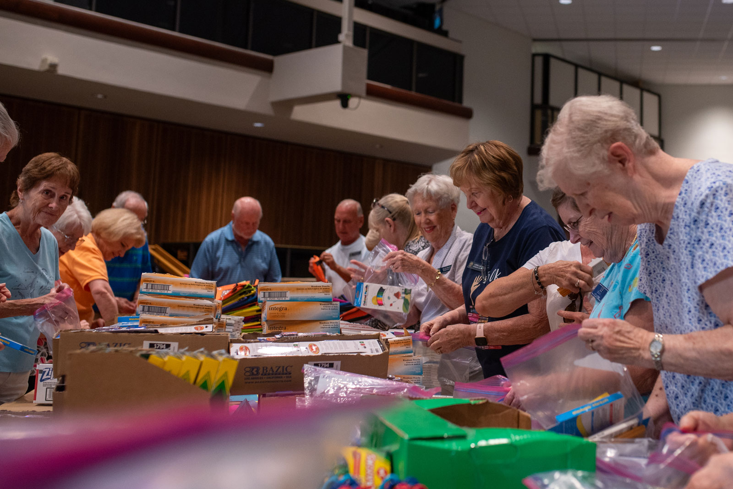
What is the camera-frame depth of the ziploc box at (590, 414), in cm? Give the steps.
Opposite edges: (547, 430), (624, 399)
Actual size parallel to the image plane ≈ 16.3 cm
Size in pixels = √((624 - 547)² + (430 - 399)²) = 83 px
Focal length ≈ 600 px
Distance = focal length × actual size / size in pixels = 600 × 16.3 / 83 = 117.8 cm
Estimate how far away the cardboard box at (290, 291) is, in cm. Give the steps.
Opposite edges: (257, 292), (332, 291)
Actual size parallel to the image plane ≈ 25.7 cm
Size in pixels = √((332 - 257)² + (292 - 291)²) = 75 px
Distance = focal length × actual size / size in pixels = 600 × 25.7 / 75 = 205.6 cm
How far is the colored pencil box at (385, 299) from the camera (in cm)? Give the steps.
Opposite edges: (355, 294), (409, 300)
Actual size parallel to the image plane ≈ 23.2 cm
Size in pixels = √((409 - 355)² + (300 - 294)²) = 54 px
Distance = focal length × actual size / size in pixels = 600 × 23.2 / 54 = 257.8 cm
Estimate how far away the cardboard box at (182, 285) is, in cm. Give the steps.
Opposite edges: (140, 283), (216, 288)
Actual size parallel to the image plane ≈ 24.6 cm
Size in pixels = √((216 - 140)² + (288 - 283)²) = 76 px
Distance = focal length × actual size / size in pixels = 600 × 24.6 / 76 = 194.2 cm
